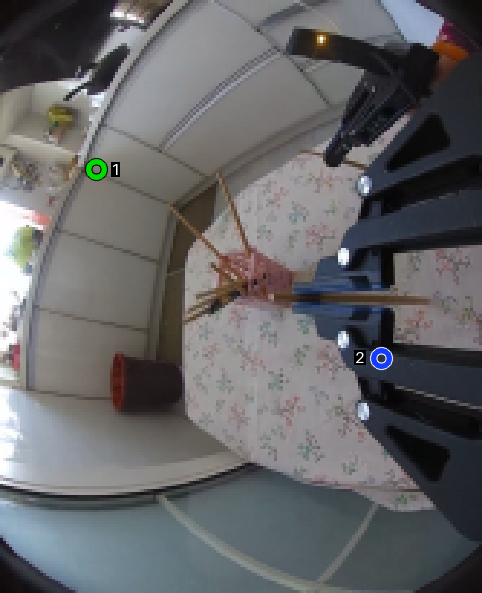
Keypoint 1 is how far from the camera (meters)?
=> The camera is 0.953 meters from keypoint 1.
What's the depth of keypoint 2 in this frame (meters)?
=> Roughly 0.058 meters.
